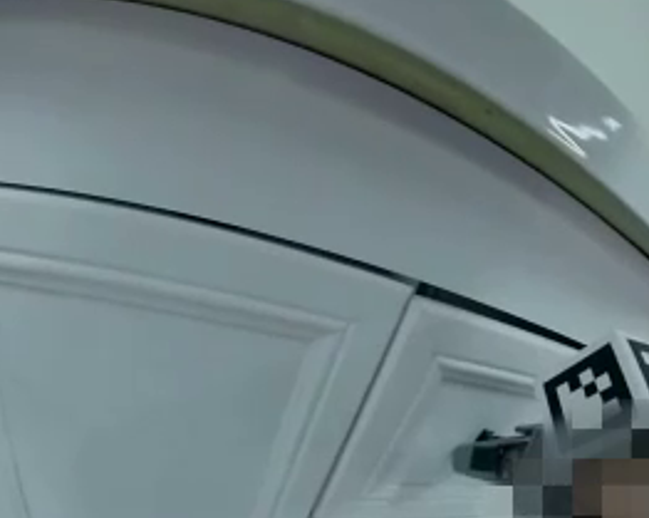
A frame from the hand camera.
Please estimate how far the surface at (132, 316) lies from the surface at (219, 268).
[A] 5.6 centimeters [B] 2.7 centimeters
Answer: A
Tell me the distance from the camera to the surface at (167, 427).
[A] 22.0 centimeters [B] 33.0 centimeters [C] 14.7 centimeters [D] 9.8 centimeters
Answer: A
Give me the depth of the surface at (471, 149).
[A] 10.3 centimeters [B] 21.2 centimeters
Answer: B
which is nearer, the surface at (620, 249) or the surface at (427, 144)
[A] the surface at (427, 144) [B] the surface at (620, 249)
Answer: A
Please tell me the depth of the surface at (219, 268) as seen from the camera.
[A] 96.9 centimeters [B] 20.2 centimeters [C] 44.2 centimeters
Answer: B
please estimate depth for the surface at (387, 244)
[A] 10.8 centimeters [B] 21.9 centimeters
Answer: B
Compute the depth of the surface at (132, 316) in camera coordinates.
[A] 11.3 centimeters [B] 3.7 centimeters [C] 19.8 centimeters [D] 6.5 centimeters
Answer: C
What is the true 3D distance from the surface at (167, 427) to the surface at (620, 249)?
[A] 35.9 centimeters [B] 18.4 centimeters
Answer: A
